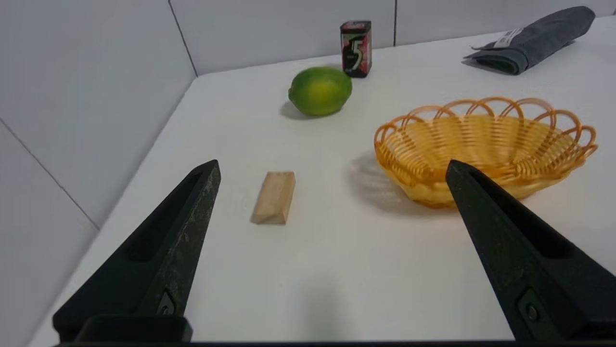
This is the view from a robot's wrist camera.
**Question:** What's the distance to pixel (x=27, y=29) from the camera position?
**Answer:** The camera is 28.6 centimeters from pixel (x=27, y=29).

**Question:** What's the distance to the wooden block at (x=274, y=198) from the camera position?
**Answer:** The camera is 30.7 centimeters from the wooden block at (x=274, y=198).

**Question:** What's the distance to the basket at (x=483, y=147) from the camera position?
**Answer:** The camera is 31.6 centimeters from the basket at (x=483, y=147).

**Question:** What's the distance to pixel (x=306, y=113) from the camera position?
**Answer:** The camera is 42.9 centimeters from pixel (x=306, y=113).

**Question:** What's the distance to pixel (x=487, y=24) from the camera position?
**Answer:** The camera is 58.2 centimeters from pixel (x=487, y=24).

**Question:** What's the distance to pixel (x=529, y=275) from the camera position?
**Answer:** The camera is 7.7 centimeters from pixel (x=529, y=275).

